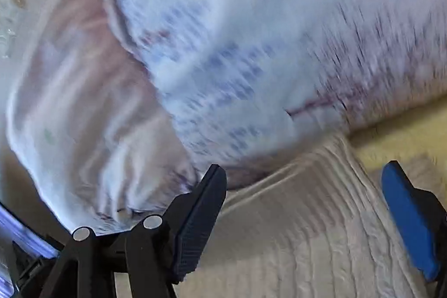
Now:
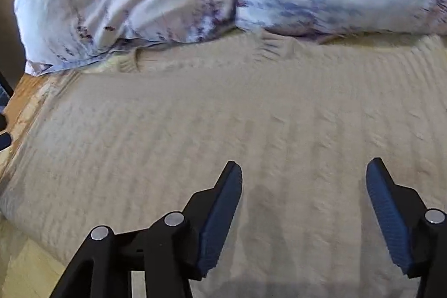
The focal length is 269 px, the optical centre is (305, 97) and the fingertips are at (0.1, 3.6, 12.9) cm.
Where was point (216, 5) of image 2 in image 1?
[183, 174]
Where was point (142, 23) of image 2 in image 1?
[139, 203]
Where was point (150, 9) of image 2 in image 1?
[138, 193]
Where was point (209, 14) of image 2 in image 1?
[182, 182]
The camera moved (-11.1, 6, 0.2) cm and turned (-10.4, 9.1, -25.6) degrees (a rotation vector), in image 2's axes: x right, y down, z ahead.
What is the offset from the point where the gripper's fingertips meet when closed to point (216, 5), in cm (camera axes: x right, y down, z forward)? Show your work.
Same point in image 1: (183, 174)
Lens distortion: too large to triangulate
Depth ≈ 26.8 cm
Right of the camera ≈ -9.5 cm
Down from the camera ≈ -10.0 cm
From the fingertips = (right, down, depth) − fingertips = (-9.5, -10.0, 26.8) − (0.1, 3.6, 12.9) = (-9.6, -13.6, 13.9) cm
Is that point where the fingertips would close? no
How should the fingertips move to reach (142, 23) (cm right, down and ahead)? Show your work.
Same point in image 1: (139, 203)
Lens distortion: too large to triangulate
Depth ≈ 26.4 cm
Right of the camera ≈ -19.0 cm
Down from the camera ≈ -8.7 cm
From the fingertips = (right, down, depth) − fingertips = (-19.0, -8.7, 26.4) − (0.1, 3.6, 12.9) = (-19.1, -12.3, 13.5) cm
Is that point where the fingertips would close? no
